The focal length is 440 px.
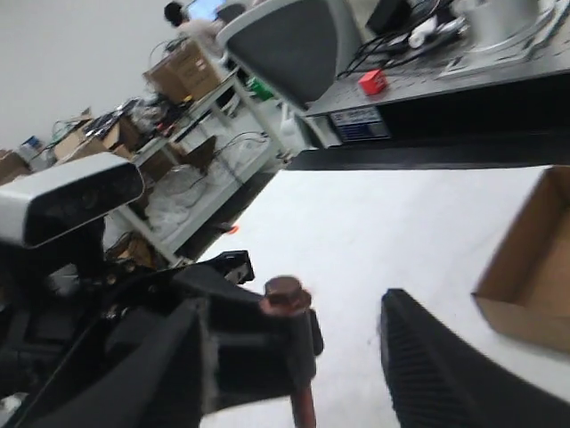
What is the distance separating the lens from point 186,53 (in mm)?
2060

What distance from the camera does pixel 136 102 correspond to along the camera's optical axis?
2.145m

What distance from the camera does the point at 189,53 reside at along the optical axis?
206.5cm

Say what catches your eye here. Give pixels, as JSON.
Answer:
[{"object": "held bolt", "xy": [285, 299]}]

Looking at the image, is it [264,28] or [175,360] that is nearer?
[175,360]

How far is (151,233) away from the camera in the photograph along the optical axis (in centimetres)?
217.3

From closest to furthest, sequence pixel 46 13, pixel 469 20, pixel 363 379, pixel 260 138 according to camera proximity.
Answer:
pixel 363 379, pixel 469 20, pixel 260 138, pixel 46 13

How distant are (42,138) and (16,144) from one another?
16.5 cm

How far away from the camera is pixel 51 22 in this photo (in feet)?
10.369

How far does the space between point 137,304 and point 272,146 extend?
7.242ft

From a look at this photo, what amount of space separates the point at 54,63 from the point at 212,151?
159.8 cm

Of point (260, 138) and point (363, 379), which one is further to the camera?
point (260, 138)

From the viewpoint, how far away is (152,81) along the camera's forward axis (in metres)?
2.106

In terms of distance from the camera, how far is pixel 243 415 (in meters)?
0.457

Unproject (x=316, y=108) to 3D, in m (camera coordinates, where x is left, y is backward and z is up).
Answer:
(-0.053, -0.886, 0.175)

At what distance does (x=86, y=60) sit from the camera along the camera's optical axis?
3.273 metres

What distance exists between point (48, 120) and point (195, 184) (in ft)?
5.033

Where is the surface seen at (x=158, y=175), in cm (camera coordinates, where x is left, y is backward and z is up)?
(74.6, -249.7, 11.2)
